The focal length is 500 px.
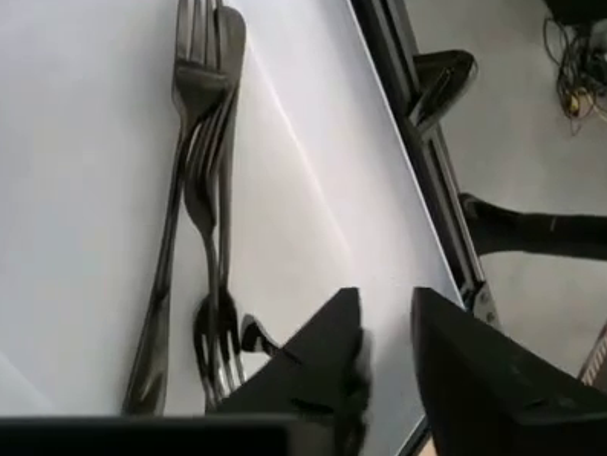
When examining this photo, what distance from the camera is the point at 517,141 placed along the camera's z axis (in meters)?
2.056

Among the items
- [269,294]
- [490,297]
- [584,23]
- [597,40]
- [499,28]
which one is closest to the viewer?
[269,294]

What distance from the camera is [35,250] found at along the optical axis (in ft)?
0.663

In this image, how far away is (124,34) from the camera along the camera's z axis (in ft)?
0.718

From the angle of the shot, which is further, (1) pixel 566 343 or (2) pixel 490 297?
(1) pixel 566 343

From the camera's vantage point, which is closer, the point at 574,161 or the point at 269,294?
the point at 269,294

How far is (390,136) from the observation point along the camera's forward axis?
325 millimetres

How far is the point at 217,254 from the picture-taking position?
0.826 ft

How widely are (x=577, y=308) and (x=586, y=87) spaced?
3.860 feet

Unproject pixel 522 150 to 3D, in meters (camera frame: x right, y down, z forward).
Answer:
(0.951, -0.336, 2.079)

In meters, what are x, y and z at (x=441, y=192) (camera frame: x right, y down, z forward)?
(0.098, -0.026, 0.347)

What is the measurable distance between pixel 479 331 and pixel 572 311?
2.889 metres

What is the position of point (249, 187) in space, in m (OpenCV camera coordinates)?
(-0.027, -0.021, 0.262)

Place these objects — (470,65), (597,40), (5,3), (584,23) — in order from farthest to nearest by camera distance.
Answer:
(597,40) > (584,23) > (470,65) > (5,3)

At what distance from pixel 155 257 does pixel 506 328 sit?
218.3cm

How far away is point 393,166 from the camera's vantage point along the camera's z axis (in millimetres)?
329

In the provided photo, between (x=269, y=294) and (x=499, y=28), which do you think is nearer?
(x=269, y=294)

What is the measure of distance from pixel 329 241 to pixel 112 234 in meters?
0.124

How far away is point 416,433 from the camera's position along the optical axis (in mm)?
341

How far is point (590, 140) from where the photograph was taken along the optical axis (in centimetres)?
252.3

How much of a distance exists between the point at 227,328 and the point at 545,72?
7.715 ft

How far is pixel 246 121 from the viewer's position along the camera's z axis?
25.9cm

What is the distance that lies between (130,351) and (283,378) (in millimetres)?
179
